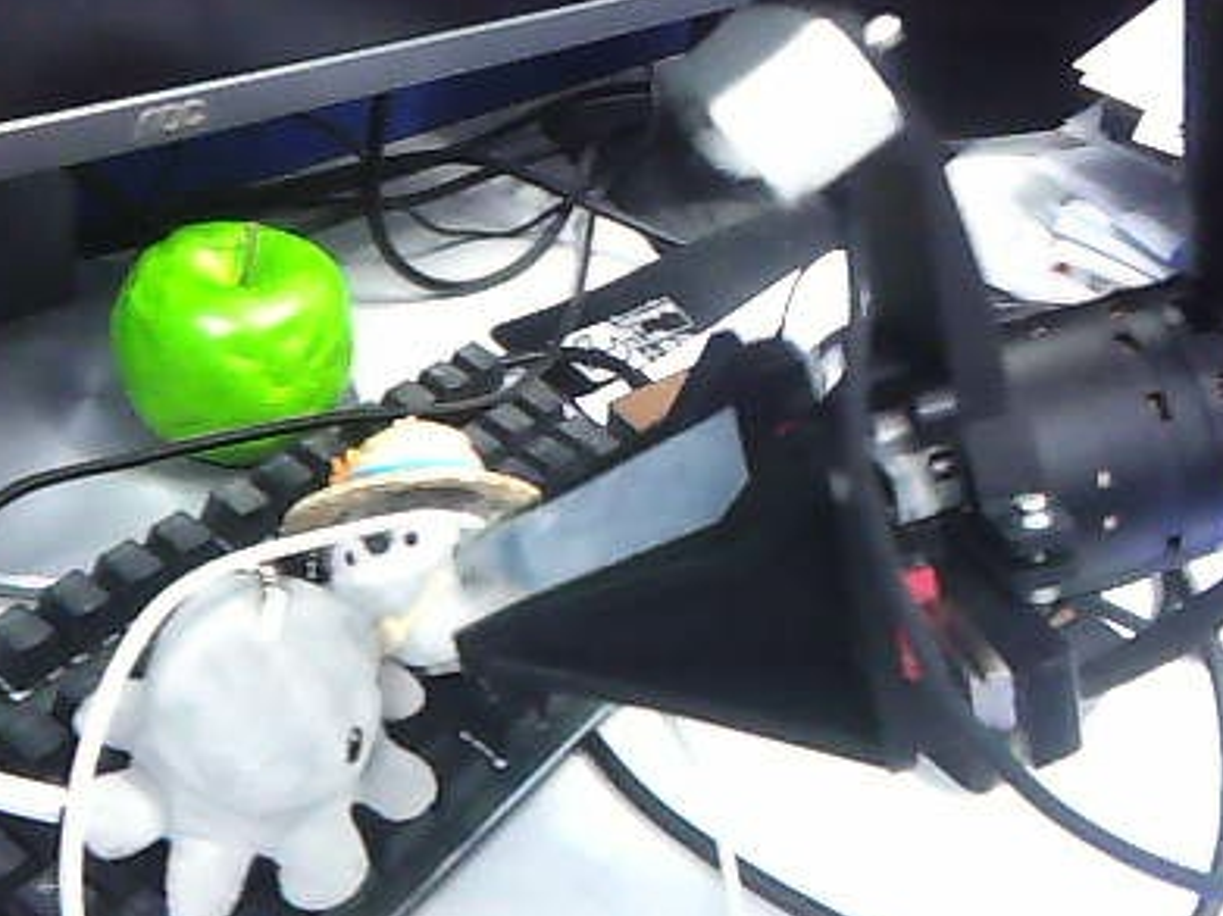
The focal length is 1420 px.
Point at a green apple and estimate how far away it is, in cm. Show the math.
Pixel: (236, 332)
Opposite edges: (114, 346), (351, 301)
Size in pixels = √((351 - 114)² + (346 - 301)²) = 241 px
Physical size ≈ 7.9 cm
Depth = focal length × physical size / size in pixels = 1420 × 7.9 / 241 = 46.5 cm
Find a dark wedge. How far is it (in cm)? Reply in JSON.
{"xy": [486, 620], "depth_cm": 28.4}
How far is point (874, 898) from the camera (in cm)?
41.5
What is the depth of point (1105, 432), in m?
0.260
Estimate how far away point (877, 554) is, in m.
0.237
